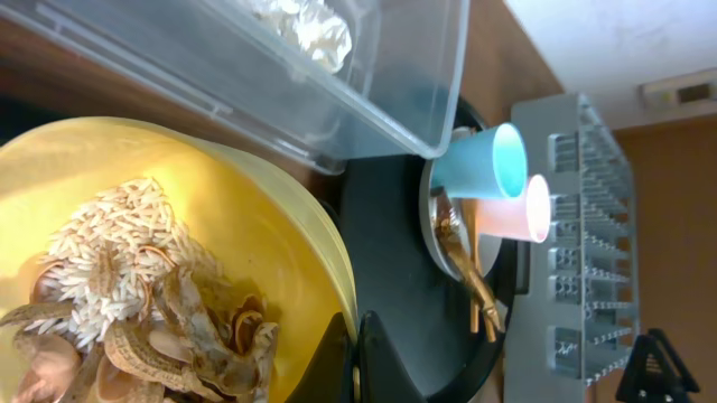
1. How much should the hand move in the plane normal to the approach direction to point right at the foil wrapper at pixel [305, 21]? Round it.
4 centimeters to the left, 7 centimeters up
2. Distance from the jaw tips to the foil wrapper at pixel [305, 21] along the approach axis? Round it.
20 centimeters
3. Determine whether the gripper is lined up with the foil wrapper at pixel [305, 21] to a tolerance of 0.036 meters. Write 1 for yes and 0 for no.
0
